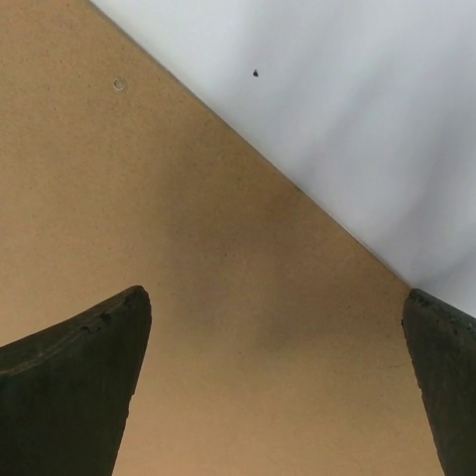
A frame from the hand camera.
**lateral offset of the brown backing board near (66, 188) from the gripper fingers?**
8.0 cm to the left

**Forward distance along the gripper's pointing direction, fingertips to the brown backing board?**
roughly 3.7 cm

